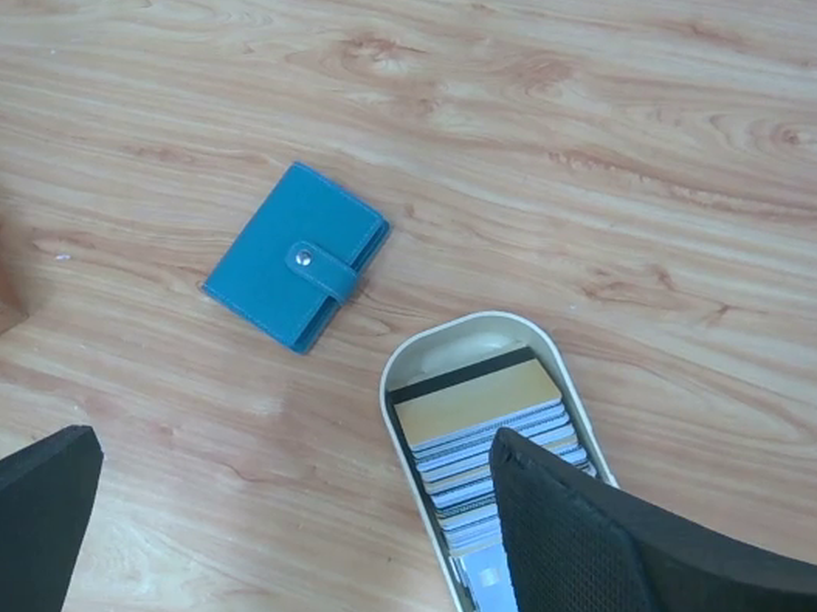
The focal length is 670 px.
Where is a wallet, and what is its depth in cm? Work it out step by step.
Position in the image: (284, 276)
Edges: (254, 322), (345, 191)
Apparent span = √((345 - 254)² + (322 - 191)²) = 160 px
True span ≈ 10.1 cm
Depth = focal length · true span / apparent span = 670 · 10.1 / 160 = 42.3 cm
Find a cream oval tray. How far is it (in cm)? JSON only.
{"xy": [486, 333], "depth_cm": 38.3}
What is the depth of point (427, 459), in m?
0.362
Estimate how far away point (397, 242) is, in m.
0.431
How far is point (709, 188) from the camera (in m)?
0.416
